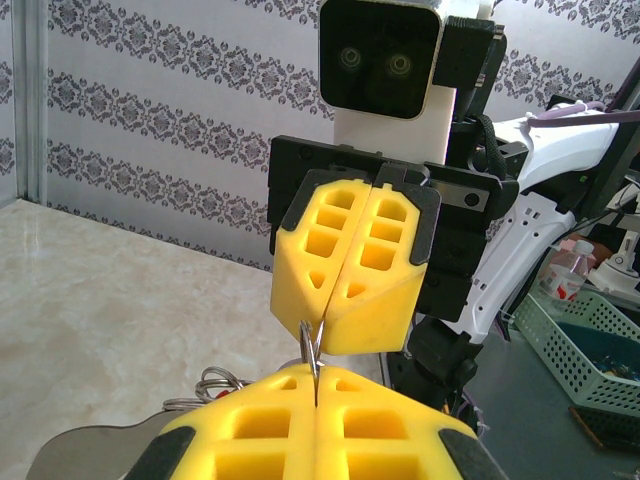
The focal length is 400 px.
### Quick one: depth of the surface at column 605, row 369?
31.4 in

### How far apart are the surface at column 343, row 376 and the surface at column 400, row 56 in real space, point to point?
4.5 in

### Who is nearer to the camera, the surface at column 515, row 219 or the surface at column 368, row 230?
the surface at column 368, row 230

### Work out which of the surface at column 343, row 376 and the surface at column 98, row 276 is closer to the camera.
the surface at column 343, row 376

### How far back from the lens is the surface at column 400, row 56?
5.6 in

